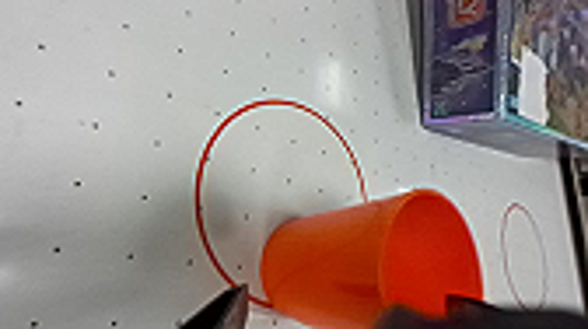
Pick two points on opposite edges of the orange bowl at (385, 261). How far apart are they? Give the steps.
Physical size ≈ 9.5 cm
Endpoints: (264, 290), (472, 241)
Size in pixels = √((472 − 264)² + (290 − 241)²) = 214 px
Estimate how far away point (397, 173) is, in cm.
24.0
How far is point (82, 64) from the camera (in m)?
0.129
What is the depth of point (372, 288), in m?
0.098
